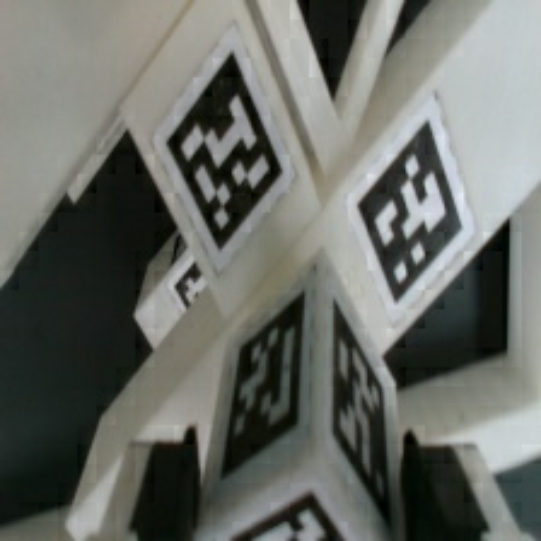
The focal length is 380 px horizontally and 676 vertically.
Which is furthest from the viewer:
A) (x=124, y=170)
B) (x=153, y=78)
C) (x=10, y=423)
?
(x=10, y=423)

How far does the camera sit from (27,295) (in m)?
0.20

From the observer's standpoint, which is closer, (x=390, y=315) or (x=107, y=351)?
(x=390, y=315)

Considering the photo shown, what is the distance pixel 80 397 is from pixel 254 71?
0.17 metres

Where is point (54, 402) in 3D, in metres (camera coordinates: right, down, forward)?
(-0.123, 0.043, 0.214)

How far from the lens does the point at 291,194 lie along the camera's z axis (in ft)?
0.32

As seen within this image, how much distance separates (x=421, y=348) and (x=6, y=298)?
22.0cm

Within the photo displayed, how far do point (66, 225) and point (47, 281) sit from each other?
0.02m

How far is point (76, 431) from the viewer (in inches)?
8.61

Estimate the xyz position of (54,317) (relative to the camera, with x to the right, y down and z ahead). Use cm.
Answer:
(-11.6, 1.5, 20.3)

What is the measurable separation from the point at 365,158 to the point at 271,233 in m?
0.03

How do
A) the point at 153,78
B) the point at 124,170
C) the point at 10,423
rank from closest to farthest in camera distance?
1. the point at 153,78
2. the point at 124,170
3. the point at 10,423

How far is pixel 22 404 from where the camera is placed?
214 mm

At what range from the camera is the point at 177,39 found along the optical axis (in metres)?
0.09

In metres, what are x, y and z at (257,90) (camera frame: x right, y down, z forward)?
(-0.004, -0.024, 0.092)

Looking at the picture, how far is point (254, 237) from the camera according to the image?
100mm

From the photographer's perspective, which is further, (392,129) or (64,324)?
(64,324)

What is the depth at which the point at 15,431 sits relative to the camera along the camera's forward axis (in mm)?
217

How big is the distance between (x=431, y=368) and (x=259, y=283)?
0.14 meters

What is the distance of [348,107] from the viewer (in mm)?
99

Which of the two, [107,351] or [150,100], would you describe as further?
[107,351]

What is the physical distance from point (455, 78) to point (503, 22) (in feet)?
0.04

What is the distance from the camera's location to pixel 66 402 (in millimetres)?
215
